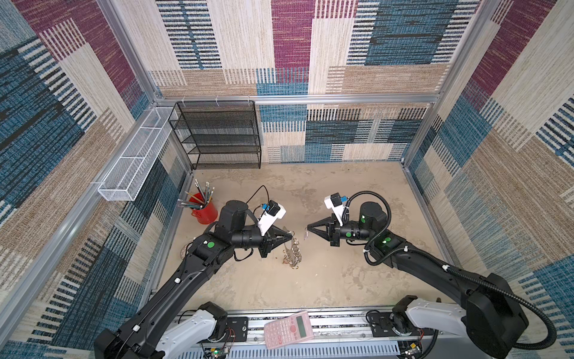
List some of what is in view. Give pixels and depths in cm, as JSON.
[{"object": "black wire mesh shelf", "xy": [225, 134], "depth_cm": 111.5}, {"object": "white wire mesh basket", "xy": [121, 182], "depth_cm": 71.3}, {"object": "red pencil cup", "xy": [205, 213], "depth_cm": 93.8}, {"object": "pink calculator", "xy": [296, 328], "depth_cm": 73.9}]
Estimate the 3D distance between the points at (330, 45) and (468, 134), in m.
0.60
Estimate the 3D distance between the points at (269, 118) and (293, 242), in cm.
63.0
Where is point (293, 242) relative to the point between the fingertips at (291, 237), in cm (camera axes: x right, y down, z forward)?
0.7, 1.1, -1.0
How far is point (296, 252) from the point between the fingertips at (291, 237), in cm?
4.6
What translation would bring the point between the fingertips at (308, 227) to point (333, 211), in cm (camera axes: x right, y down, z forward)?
7.0, -5.8, -5.6
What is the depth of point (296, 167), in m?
1.23
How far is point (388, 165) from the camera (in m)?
1.24
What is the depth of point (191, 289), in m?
0.47
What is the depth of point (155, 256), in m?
0.96
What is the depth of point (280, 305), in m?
0.80
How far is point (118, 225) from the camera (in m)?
0.75
